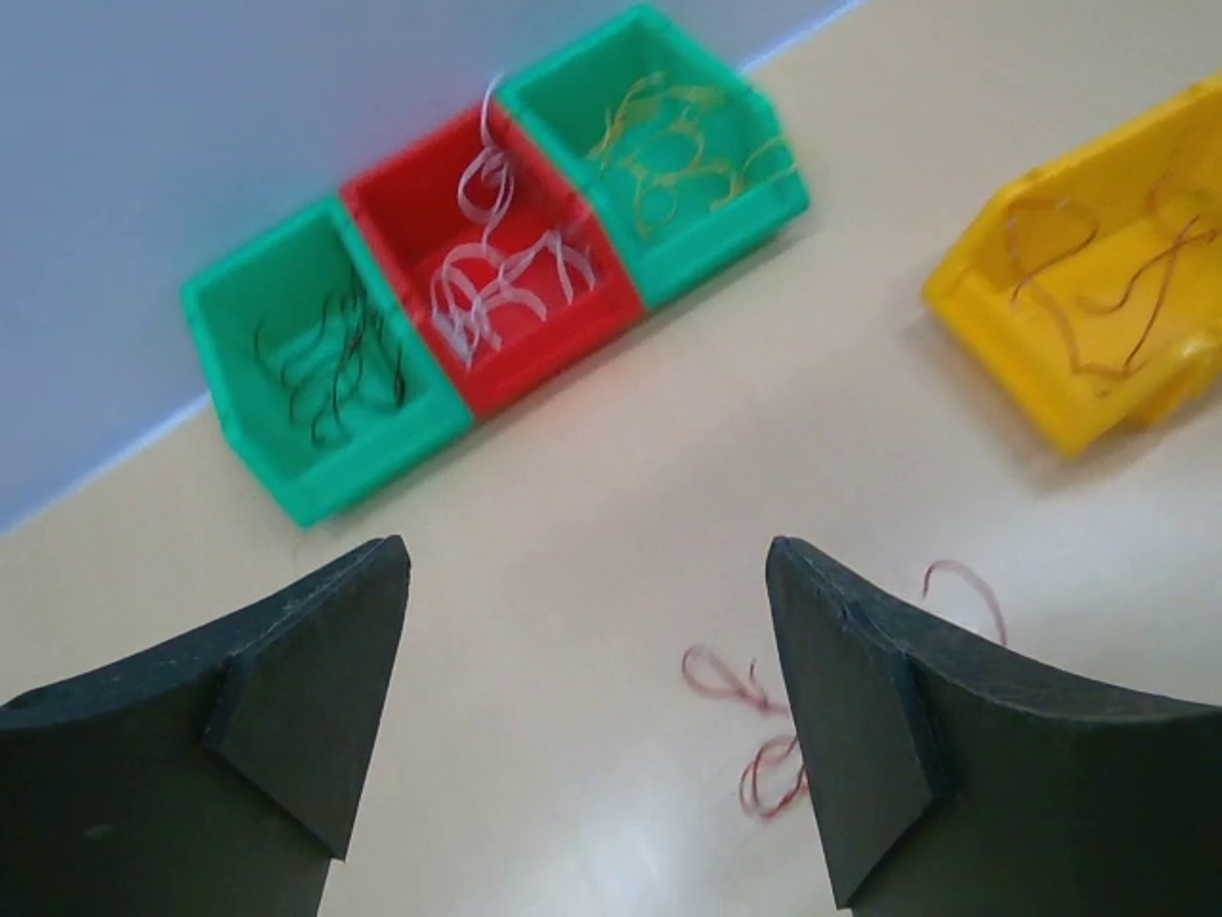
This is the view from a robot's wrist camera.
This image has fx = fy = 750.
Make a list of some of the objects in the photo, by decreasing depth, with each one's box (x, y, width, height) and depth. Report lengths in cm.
- yellow string: [588, 71, 208, 168]; 52.6 cm
- green plastic bin: [183, 199, 291, 326]; 51.0 cm
- red plastic bin: [342, 103, 303, 315]; 50.0 cm
- white string: [430, 76, 166, 295]; 49.9 cm
- green plastic bin: [498, 6, 312, 303]; 49.4 cm
- yellow plastic bin: [924, 75, 298, 380]; 41.0 cm
- red string: [682, 646, 126, 175]; 34.7 cm

